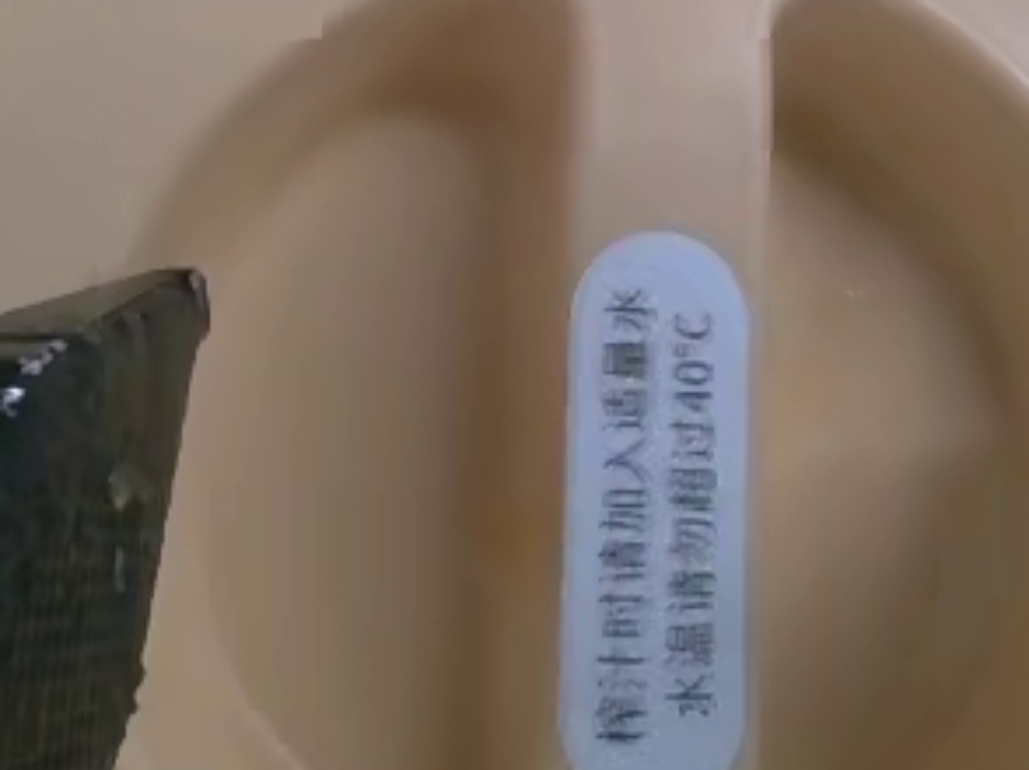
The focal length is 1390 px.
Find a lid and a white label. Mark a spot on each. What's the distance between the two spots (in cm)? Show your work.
Lid: at (635, 85), depth ~ 10.5 cm
White label: at (659, 320), depth ~ 9.9 cm
Difference across the image ~ 1.7 cm
Depth difference = 10.5 - 9.9 = 0.6 cm
Total distance = sqrt(difference across the image**2 + depth difference**2) = sqrt(1.7**2 + 0.6**2) = 1.8 cm
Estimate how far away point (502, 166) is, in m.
0.12
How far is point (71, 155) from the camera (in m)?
0.11
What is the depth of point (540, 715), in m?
0.09
